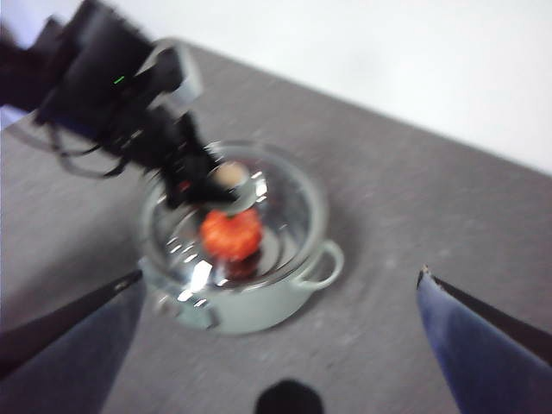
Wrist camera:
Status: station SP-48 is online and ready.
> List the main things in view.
Robot arm, metal pot, orange-red pumpkin-like object, grey surface
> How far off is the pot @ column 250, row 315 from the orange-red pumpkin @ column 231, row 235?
The pot @ column 250, row 315 lies at a distance from the orange-red pumpkin @ column 231, row 235 of about 0.105 meters.
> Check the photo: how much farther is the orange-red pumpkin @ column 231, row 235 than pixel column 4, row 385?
The camera's distance to the orange-red pumpkin @ column 231, row 235 is greater than its distance to pixel column 4, row 385 by 0.432 meters.
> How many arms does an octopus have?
An octopus has eight arms.
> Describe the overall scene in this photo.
A metal pot sits on a dark grey surface with an orange-red, pumpkin-like object inside it. A black robotic arm with a gripper reaches in from the upper left, over the pot. The area beyond the surface is plain and pale.
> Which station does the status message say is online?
SP-48
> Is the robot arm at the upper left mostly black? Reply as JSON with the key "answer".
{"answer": "yes"}
